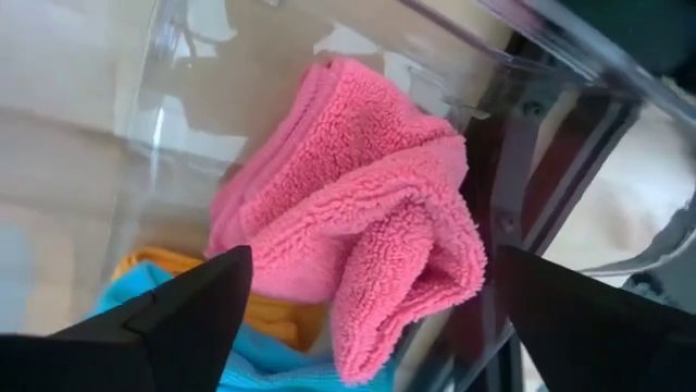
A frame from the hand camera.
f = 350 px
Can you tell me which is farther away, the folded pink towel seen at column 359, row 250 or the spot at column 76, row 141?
The spot at column 76, row 141 is the farther one.

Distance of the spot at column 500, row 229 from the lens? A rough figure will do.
Depth: 16 cm.

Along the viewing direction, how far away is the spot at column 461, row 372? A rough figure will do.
It's roughly 16 cm from the lens.

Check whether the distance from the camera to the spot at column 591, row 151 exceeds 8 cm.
yes

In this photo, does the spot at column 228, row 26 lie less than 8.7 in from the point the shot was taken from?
yes

